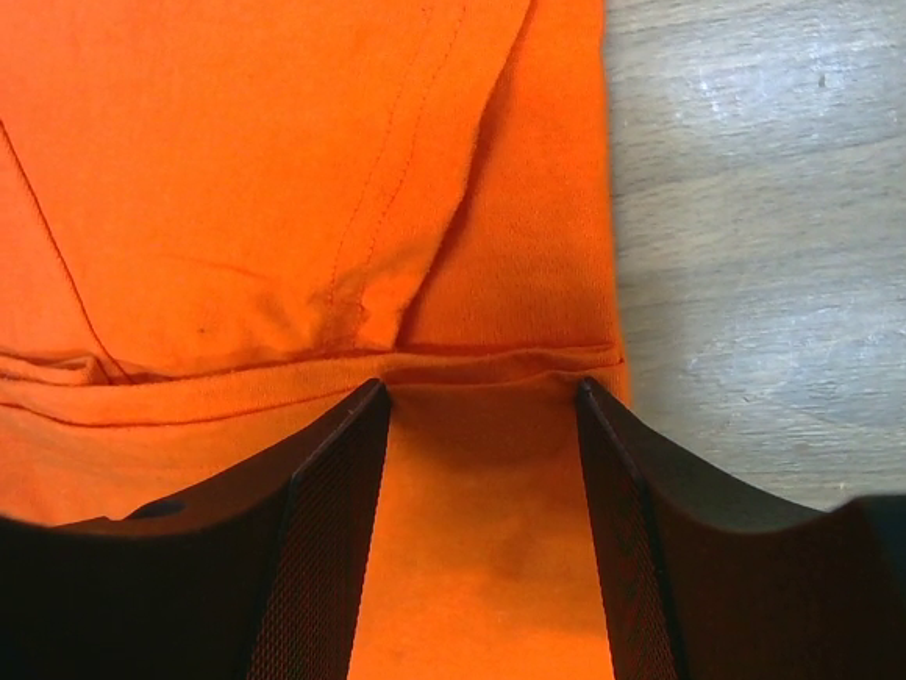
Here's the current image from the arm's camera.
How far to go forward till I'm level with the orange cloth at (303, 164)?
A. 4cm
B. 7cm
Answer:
A
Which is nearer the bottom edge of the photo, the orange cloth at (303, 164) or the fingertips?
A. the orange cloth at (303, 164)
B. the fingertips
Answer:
B
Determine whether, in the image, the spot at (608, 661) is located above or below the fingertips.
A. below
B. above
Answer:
A
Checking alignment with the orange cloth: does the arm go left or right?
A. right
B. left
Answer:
B
